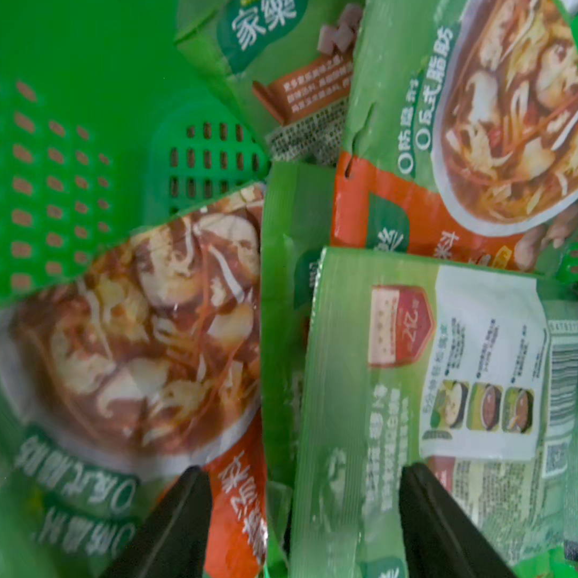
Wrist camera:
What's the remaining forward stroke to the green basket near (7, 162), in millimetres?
Roughly 22 millimetres ahead of the tips.
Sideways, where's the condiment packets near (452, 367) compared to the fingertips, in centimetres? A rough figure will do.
5 centimetres right.
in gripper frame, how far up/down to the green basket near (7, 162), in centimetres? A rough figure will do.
The gripper should go 7 centimetres up.
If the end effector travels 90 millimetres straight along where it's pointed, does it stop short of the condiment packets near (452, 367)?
nope
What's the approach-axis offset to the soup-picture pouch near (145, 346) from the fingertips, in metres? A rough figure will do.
Approx. 0.02 metres.
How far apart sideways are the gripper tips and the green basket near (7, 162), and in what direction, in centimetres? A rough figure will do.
7 centimetres left.
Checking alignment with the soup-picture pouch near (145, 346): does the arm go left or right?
Left, as far as I can tell.
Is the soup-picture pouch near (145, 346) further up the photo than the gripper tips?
Yep.
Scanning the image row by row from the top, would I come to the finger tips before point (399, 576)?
Yep.
